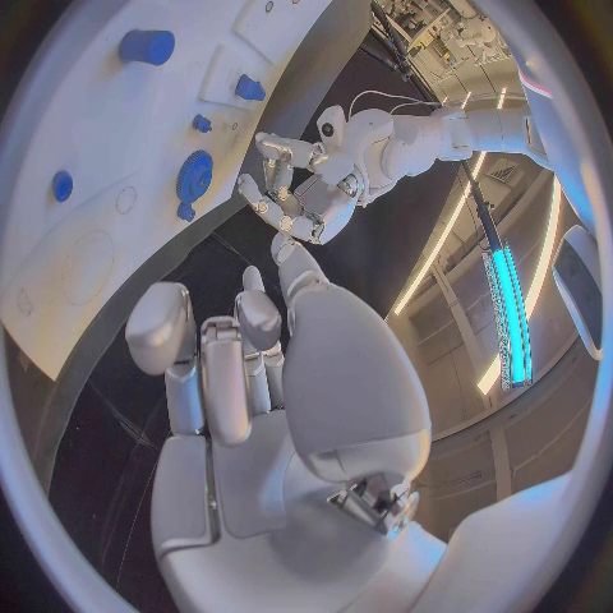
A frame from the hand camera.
(1) Find the depth of point <174, 192>. In mm, please.
Solution: That's 165 millimetres.
(2) Depth reading at point <188, 216> (mm)?
Solution: 197 millimetres from the camera.
(3) Verify: point <198, 190> has smaller depth from the camera than point <236, 146>. (yes/no)
Solution: yes
(4) How far off is point <222, 267> from point <236, 146> (mm)?
Solution: 654 millimetres
(5) how far is it point <391, 208> to point <198, 190>
In mm, please.
Solution: My estimate is 936 millimetres.
